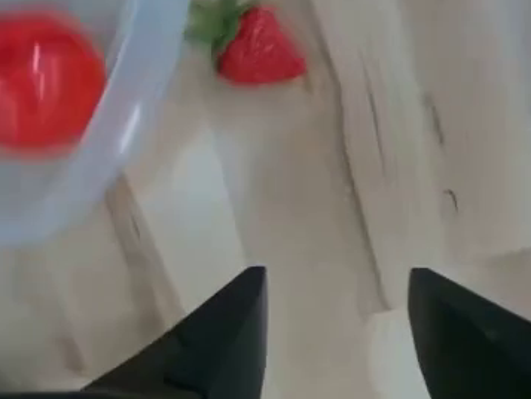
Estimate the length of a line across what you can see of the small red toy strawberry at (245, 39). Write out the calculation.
Physical span ≈ 3.1 cm
Opposite edges: (216, 66), (272, 15)
Apparent span = √((272 - 216)² + (66 - 15)²) = 76 px
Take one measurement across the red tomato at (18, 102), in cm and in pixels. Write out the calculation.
Physical span ≈ 4.8 cm
Opposite edges: (18, 12), (18, 152)
Apparent span = 152 - 12 = 140 px
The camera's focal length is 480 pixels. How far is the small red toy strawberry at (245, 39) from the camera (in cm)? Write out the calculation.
Depth = focal length × physical span / apparent span = 480 × 3.1 / 76 = 19.6 cm
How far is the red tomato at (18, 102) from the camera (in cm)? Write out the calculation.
Depth = focal length × physical span / apparent span = 480 × 4.8 / 140 = 16.5 cm
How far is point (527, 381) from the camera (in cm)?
6.2
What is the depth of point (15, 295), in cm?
22.6
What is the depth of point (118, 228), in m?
0.218
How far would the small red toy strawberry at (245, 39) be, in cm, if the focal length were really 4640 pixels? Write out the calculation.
Depth = focal length × physical span / apparent span = 4640 × 3.1 / 76 = 189.3 cm
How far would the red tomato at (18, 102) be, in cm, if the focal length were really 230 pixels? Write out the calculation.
Depth = focal length × physical span / apparent span = 230 × 4.8 / 140 = 7.9 cm
